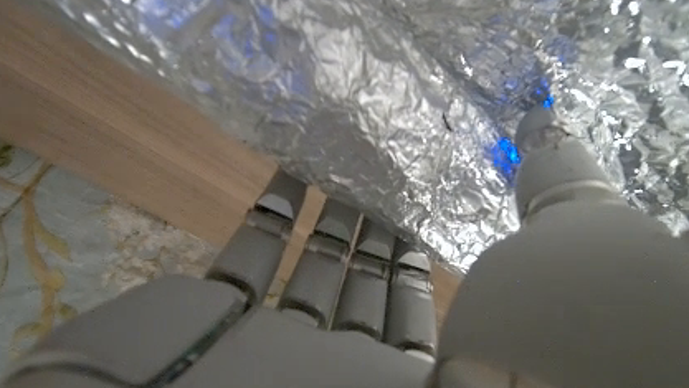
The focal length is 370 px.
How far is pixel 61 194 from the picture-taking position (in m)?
0.408

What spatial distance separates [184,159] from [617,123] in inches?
10.40

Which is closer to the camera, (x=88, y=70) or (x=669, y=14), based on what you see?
(x=669, y=14)

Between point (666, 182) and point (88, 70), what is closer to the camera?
point (666, 182)

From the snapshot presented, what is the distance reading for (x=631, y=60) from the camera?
108 mm

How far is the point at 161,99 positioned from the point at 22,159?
278 millimetres

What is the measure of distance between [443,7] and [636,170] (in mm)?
96

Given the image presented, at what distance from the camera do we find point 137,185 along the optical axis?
0.370m

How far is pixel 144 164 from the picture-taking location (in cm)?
32.1

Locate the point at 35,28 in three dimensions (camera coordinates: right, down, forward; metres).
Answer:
(-0.158, -0.077, 0.223)

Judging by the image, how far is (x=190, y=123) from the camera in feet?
0.789

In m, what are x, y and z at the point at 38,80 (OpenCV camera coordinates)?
(-0.192, -0.064, 0.268)

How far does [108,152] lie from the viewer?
0.328 metres

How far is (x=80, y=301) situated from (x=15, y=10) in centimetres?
25.3

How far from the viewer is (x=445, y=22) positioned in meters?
0.124

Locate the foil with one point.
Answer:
[395,85]

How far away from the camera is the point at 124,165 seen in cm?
33.9

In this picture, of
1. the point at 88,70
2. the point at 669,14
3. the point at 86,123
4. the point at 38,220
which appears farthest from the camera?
the point at 38,220
